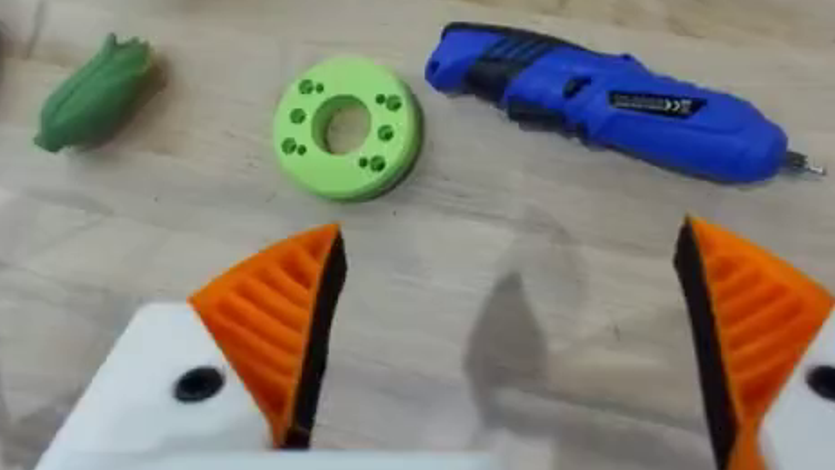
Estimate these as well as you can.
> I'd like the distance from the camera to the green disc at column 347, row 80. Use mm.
About 404 mm.
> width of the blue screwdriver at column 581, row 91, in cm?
About 4.9 cm.
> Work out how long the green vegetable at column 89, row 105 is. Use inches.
About 3.6 in.
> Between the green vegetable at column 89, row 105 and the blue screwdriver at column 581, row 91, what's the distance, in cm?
About 30.8 cm.
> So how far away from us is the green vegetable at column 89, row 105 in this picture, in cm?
About 41.6 cm.
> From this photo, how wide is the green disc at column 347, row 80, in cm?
About 9.0 cm.
